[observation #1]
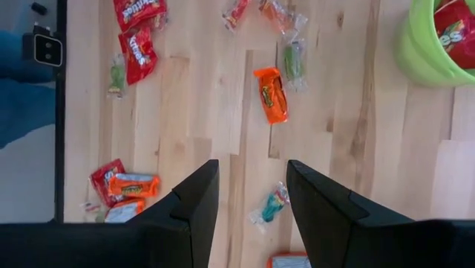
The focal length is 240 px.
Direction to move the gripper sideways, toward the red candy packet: left.
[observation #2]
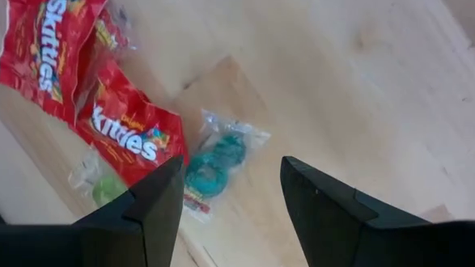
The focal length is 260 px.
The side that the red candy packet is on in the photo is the left.
